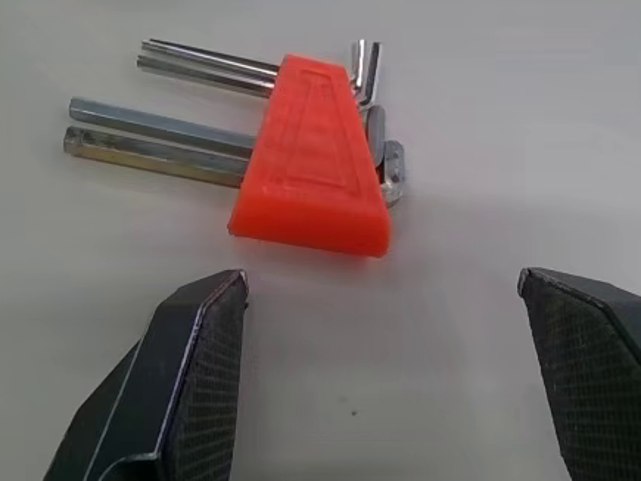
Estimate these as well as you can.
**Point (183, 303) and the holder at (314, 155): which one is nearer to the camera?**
point (183, 303)

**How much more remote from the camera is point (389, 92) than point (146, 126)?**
2.7 cm

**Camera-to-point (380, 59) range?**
14.6 cm

